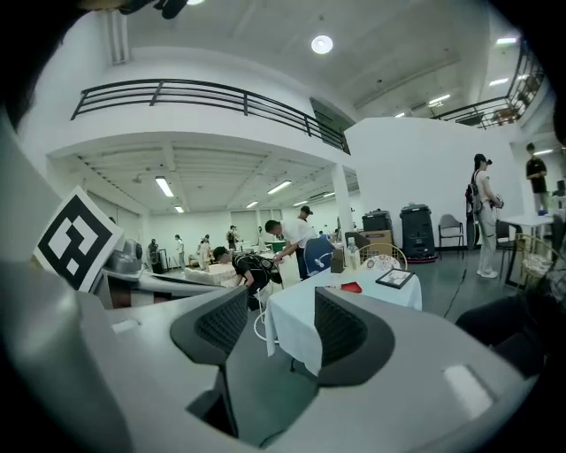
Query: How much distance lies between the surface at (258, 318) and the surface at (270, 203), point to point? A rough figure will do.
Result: 5.8 m.
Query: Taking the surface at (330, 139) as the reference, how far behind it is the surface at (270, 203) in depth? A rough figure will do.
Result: 3.2 m.
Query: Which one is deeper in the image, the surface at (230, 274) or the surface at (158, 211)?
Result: The surface at (158, 211).
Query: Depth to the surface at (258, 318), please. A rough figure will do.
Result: 1.3 m.
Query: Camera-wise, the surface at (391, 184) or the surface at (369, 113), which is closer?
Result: The surface at (391, 184).
